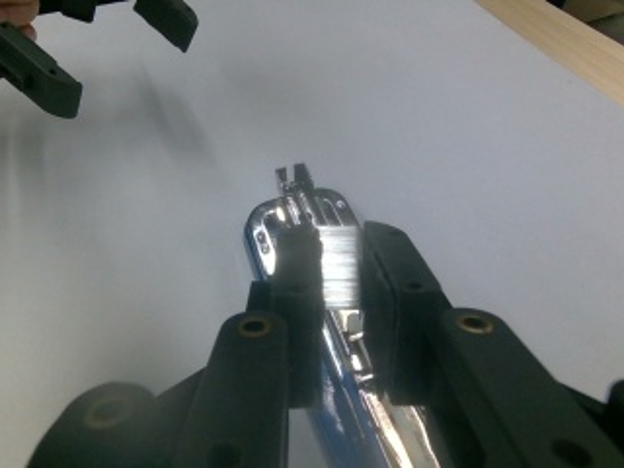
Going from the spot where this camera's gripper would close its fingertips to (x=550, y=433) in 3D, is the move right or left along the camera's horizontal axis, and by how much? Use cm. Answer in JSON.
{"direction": "right", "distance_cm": 2.1}

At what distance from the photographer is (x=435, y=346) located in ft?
0.227

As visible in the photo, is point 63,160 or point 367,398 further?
point 63,160

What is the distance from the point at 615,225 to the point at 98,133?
1.059 ft

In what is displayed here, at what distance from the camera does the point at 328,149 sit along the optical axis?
0.891 feet

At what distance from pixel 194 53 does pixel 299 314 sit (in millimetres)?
340

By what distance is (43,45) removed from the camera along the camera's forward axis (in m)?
0.375

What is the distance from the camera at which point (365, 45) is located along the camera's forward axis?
0.351m

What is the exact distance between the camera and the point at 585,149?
10.38 inches

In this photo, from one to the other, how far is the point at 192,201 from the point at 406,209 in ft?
0.405

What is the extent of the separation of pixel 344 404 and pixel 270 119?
202 mm

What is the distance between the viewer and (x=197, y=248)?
0.225 metres

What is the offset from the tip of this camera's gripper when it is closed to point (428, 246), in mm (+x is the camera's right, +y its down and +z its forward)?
(54, 0, 109)

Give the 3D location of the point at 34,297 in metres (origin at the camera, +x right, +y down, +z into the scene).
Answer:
(-0.141, 0.032, 0.210)

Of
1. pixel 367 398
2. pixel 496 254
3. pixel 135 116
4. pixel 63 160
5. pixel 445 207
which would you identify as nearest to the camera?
pixel 367 398

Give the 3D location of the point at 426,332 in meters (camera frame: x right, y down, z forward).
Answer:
(0.019, 0.017, 0.073)

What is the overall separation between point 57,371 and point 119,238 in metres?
0.075

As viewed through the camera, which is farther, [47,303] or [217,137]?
[217,137]

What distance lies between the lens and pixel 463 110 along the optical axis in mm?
292

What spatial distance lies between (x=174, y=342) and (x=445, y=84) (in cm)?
25.5

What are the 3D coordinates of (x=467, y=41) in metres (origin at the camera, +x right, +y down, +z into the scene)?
(0.126, -0.157, 0.348)

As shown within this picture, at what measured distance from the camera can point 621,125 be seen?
276 millimetres

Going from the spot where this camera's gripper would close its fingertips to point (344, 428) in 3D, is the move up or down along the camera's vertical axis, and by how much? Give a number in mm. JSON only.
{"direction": "down", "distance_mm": 64}

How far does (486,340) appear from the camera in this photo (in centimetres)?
6.4

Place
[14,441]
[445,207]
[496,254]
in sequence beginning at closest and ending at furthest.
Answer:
[14,441], [496,254], [445,207]

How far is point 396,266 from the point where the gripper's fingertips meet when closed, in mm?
32
